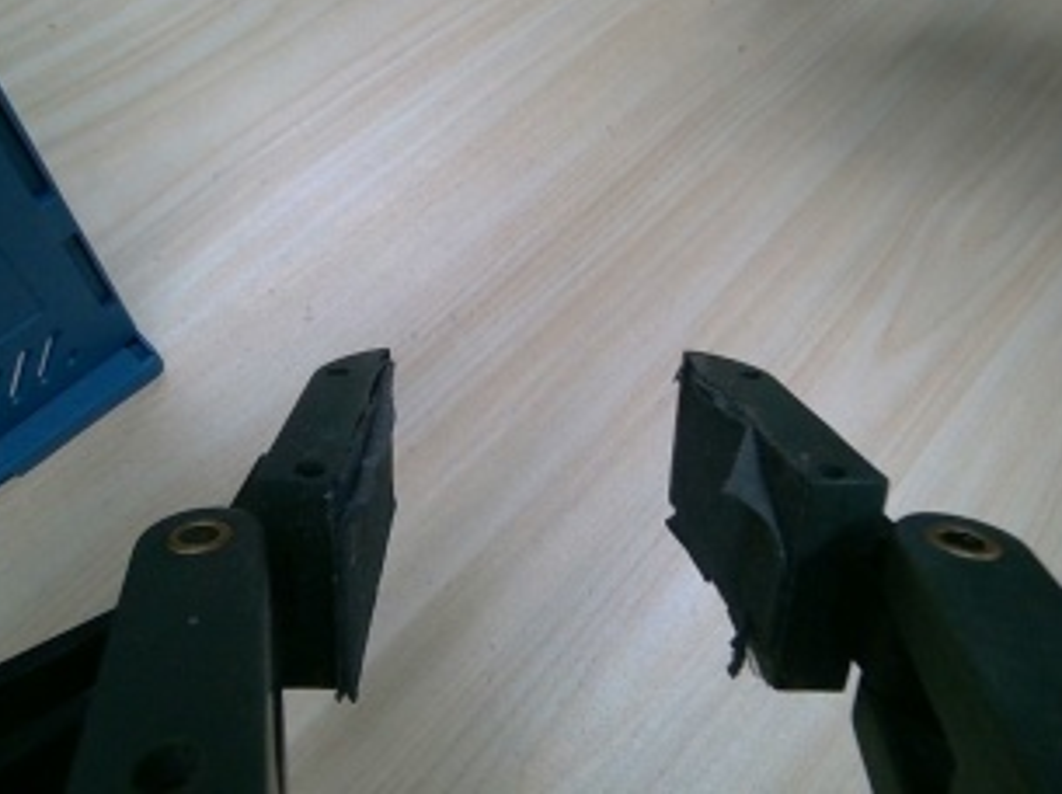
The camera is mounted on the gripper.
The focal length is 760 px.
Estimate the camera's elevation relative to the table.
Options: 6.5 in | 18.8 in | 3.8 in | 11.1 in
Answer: 6.5 in
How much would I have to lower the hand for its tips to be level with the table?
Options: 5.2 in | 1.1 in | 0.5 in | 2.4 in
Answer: 2.4 in
